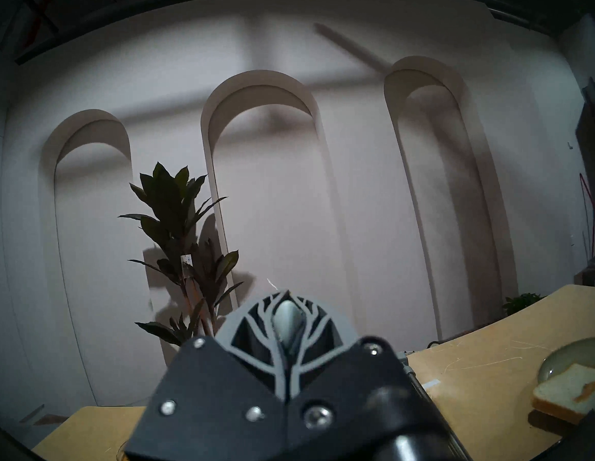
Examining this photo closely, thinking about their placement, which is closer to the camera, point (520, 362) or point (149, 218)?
point (520, 362)

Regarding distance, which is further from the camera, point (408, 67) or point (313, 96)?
point (408, 67)

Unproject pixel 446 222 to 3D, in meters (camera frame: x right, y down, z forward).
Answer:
(1.168, -0.060, 1.878)

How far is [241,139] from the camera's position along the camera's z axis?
5.796 feet

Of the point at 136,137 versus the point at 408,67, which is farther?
the point at 408,67

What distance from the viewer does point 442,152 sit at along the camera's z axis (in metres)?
1.911

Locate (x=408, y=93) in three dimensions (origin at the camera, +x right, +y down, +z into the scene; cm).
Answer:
(92.3, -112.8, 191.8)

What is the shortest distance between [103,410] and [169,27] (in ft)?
7.584

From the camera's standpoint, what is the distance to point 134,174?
1497 mm

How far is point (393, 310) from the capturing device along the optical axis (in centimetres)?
161.3

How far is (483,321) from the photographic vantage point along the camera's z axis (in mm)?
1867

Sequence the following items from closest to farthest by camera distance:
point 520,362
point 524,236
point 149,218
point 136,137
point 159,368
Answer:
point 520,362
point 149,218
point 136,137
point 159,368
point 524,236

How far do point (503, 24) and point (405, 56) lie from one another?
5.245 feet

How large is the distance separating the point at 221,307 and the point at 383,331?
1059mm

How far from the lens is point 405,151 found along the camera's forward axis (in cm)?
188.4

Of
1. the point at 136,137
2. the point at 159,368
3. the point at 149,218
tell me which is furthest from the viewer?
the point at 159,368

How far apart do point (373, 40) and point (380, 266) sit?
1.693m

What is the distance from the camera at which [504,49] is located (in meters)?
1.851

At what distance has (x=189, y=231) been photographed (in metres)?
1.479

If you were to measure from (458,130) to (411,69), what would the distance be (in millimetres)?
645

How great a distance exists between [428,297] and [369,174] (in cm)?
92.2

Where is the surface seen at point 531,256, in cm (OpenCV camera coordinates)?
(186.3, 21.5, 171.6)

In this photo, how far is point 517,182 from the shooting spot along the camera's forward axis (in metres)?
1.746
